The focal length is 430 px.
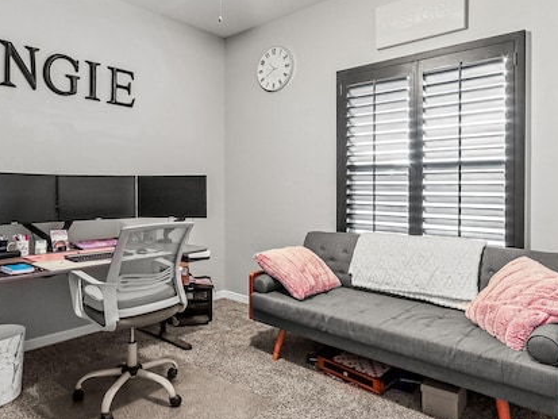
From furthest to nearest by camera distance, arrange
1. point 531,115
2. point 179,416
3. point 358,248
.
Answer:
1. point 358,248
2. point 531,115
3. point 179,416

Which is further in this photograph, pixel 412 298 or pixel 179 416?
pixel 412 298

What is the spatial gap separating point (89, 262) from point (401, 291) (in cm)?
212

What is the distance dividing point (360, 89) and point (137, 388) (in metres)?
2.79

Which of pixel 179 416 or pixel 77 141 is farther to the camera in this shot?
pixel 77 141

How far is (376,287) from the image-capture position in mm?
3198

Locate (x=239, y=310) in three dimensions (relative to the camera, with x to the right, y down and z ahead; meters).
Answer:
(-0.40, 1.00, 4.29)

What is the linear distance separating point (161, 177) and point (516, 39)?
279 cm

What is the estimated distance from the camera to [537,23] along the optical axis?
9.23ft

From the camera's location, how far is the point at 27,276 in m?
2.30

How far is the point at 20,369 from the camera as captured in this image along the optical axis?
249 centimetres

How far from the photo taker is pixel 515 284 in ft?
8.05

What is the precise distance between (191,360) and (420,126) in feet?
7.89

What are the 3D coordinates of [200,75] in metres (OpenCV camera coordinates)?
(-0.83, -1.41, 4.42)

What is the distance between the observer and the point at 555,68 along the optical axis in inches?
109

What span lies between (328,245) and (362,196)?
1.65 feet

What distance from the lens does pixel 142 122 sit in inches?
154

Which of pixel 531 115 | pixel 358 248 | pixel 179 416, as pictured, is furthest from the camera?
pixel 358 248

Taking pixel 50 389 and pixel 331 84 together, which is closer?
pixel 50 389

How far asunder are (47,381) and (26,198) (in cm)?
123

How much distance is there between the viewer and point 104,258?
276 centimetres

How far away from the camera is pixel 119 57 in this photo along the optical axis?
12.1 ft

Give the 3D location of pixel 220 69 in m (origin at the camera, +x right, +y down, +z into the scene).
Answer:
(-0.65, -1.54, 4.63)
